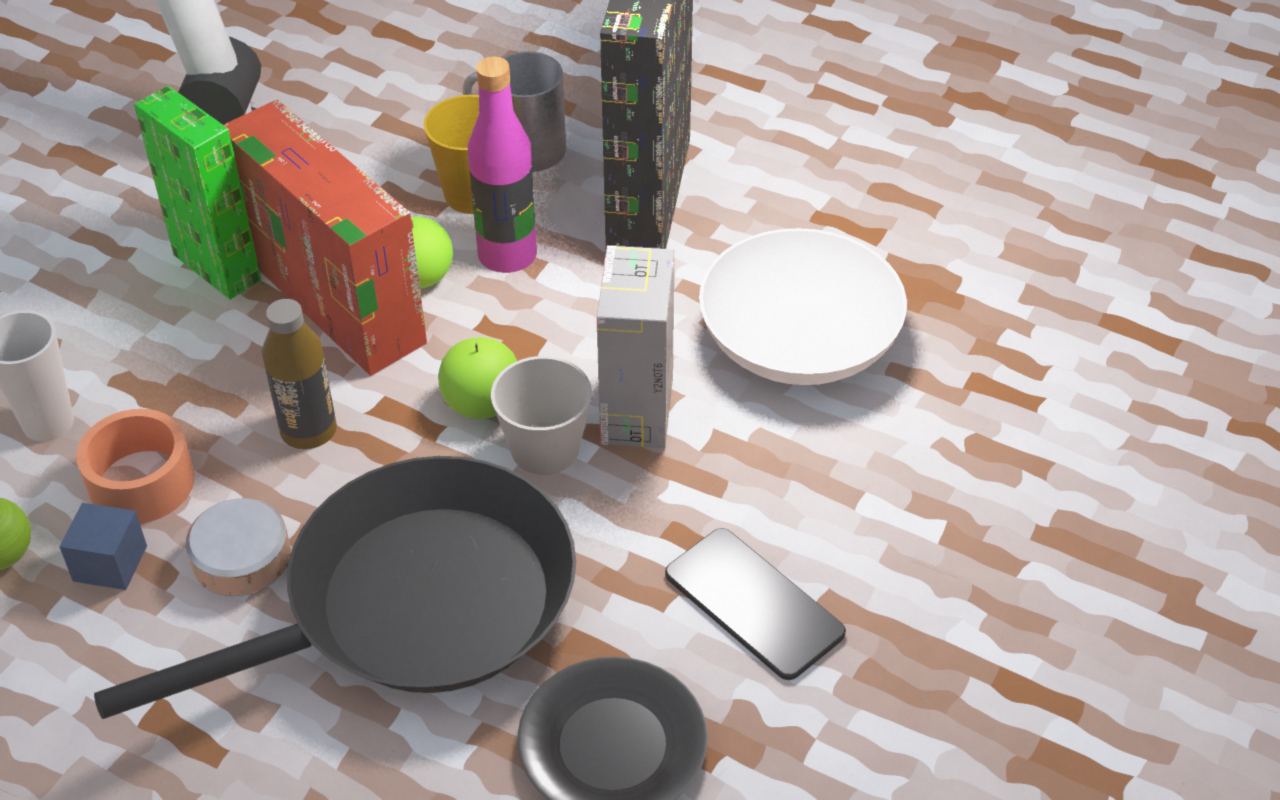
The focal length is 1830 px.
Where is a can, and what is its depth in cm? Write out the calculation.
Location: (238, 547)
Opposite edges: (189, 558), (287, 535)
Size in the image = √((287 - 189)² + (558 - 535)²) = 101 px
Actual size ≈ 8.3 cm
Distance = focal length × actual size / size in the image = 1830 × 8.3 / 101 = 150.4 cm
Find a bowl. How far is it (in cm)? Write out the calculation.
Location: (802, 305)
Opposite edges: (701, 307), (905, 307)
Size in the image = 905 - 701 = 204 px
Actual size ≈ 19.2 cm
Distance = focal length × actual size / size in the image = 1830 × 19.2 / 204 = 172.2 cm
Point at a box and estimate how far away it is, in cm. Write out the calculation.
Location: (635, 346)
Opposite edges: (633, 445), (636, 247)
Size in the image = √((636 - 633)² + (445 - 247)²) = 198 px
Actual size ≈ 18.4 cm
Distance = focal length × actual size / size in the image = 1830 × 18.4 / 198 = 170.1 cm
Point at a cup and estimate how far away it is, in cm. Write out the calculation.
Location: (34, 375)
Opposite edges: (17, 311), (44, 440)
Size in the image = √((44 - 17)² + (440 - 311)²) = 132 px
Actual size ≈ 12.0 cm
Distance = focal length × actual size / size in the image = 1830 × 12.0 / 132 = 166.4 cm
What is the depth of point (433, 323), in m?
1.774
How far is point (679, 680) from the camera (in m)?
1.478
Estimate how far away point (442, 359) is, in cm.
167.1
